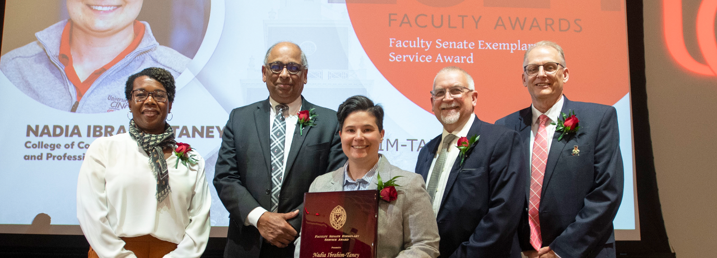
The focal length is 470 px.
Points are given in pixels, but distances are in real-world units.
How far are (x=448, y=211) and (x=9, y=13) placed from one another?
14.2 feet

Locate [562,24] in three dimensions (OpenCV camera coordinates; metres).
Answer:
(1.84, -0.94, 4.21)

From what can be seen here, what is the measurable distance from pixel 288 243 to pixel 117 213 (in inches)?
33.8

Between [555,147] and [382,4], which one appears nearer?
[555,147]

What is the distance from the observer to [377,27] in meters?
4.17

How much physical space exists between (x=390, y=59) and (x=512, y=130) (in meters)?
1.87

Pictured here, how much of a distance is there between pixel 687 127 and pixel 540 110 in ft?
7.58

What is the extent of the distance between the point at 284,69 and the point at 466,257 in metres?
1.46

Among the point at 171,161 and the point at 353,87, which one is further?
the point at 353,87

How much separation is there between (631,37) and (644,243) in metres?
1.85

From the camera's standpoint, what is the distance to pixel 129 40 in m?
4.12

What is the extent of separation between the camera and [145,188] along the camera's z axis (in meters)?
2.37

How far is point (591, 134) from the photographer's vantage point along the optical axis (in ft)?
8.50

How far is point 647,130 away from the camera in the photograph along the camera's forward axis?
4.23 meters

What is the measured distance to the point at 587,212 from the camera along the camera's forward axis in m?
2.46

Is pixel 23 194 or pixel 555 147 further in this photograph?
pixel 23 194

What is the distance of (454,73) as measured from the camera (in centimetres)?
255

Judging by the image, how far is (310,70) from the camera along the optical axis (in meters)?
4.09

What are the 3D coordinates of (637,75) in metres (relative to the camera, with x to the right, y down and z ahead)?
(2.54, -0.49, 4.27)

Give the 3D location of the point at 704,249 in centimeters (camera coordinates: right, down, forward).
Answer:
(303, 105, 409)

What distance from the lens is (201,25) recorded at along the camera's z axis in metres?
4.16
